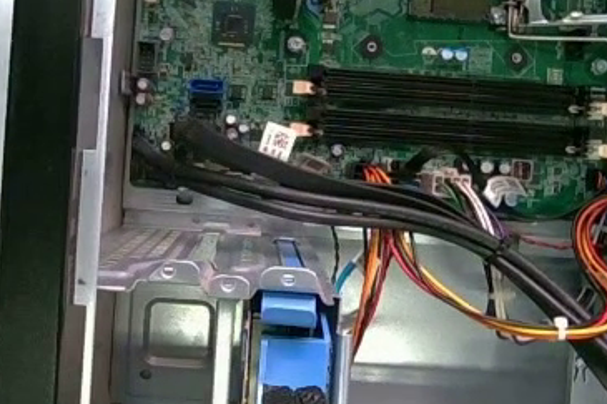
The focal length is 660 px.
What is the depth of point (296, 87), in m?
0.318
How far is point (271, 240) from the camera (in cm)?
32.1
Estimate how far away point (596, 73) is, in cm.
33.5
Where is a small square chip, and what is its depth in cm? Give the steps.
Position in the image: (231, 17)
Endpoints: (233, 2), (233, 47)
Apparent size = 47 - 2 = 45 px
Actual size ≈ 2.3 cm
Distance = focal length × actual size / apparent size = 660 × 2.3 / 45 = 33.7 cm
